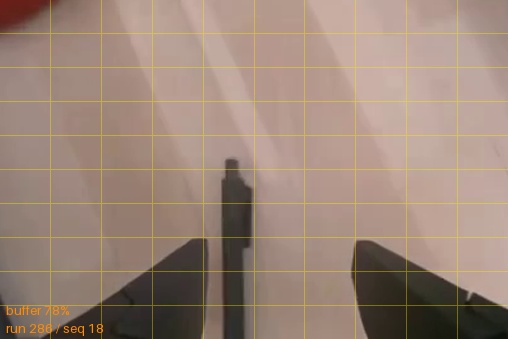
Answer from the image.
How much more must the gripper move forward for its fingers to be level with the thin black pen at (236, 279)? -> About 7.3 cm.
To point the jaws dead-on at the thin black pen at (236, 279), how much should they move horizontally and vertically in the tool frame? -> 1.2 cm to the left; 4.7 cm down.
